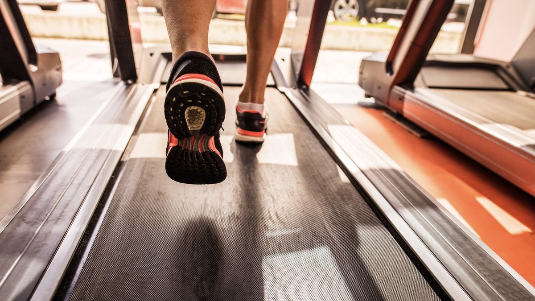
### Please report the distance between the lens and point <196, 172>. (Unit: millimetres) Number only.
646

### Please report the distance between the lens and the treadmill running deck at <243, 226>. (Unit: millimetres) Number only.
706

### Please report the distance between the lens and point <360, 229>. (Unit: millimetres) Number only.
729

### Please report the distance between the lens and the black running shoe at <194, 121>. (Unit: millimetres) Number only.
602

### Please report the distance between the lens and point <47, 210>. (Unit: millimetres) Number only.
712

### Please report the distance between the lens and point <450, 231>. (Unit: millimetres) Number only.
746

